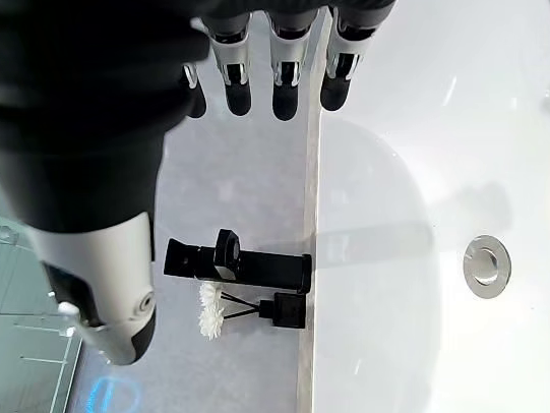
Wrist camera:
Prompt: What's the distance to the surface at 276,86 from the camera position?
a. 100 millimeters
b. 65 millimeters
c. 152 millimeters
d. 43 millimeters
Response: c. 152 millimeters

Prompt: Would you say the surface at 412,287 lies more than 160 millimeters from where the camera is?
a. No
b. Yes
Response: b. Yes

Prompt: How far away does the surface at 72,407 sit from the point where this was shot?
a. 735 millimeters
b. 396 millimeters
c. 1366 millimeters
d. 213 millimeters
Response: b. 396 millimeters

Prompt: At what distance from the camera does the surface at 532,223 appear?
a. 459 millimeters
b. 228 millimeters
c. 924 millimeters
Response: b. 228 millimeters

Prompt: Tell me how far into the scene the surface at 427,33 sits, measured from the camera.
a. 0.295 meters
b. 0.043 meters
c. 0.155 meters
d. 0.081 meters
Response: a. 0.295 meters

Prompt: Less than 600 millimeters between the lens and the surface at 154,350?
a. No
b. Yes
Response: b. Yes

